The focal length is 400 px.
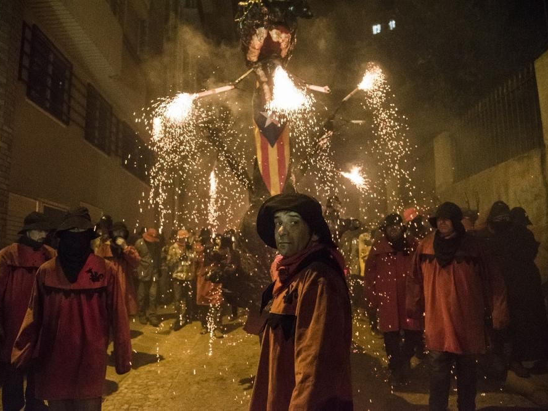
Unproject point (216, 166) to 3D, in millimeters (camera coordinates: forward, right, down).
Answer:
(21079, -3053, -2042)

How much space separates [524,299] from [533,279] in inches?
11.8

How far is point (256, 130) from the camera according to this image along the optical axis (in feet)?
20.4

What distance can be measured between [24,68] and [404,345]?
330 inches

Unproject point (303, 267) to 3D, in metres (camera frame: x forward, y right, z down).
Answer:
(2.14, 0.16, 0.33)

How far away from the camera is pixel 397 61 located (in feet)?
52.1

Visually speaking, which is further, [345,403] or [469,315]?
[469,315]

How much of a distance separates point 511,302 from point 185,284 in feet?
22.5

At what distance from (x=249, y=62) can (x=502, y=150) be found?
239 inches

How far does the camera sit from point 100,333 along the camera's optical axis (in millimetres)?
3222

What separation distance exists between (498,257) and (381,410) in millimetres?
2666

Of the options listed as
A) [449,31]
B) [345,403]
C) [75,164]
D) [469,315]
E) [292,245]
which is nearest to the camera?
[345,403]

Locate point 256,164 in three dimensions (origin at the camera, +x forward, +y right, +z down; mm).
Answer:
(6216, -269, -640)

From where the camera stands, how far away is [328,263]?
7.01 ft

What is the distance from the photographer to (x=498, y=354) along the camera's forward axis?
5277 mm

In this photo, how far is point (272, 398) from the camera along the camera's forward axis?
80.5 inches

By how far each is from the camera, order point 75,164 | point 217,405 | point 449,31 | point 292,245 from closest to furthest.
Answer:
point 292,245
point 217,405
point 75,164
point 449,31

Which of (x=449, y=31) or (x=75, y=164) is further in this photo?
(x=449, y=31)

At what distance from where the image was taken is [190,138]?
1631cm

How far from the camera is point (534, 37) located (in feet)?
35.5

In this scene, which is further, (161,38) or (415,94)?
(161,38)

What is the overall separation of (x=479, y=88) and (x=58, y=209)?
12.1m

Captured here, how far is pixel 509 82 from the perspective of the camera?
8379 millimetres
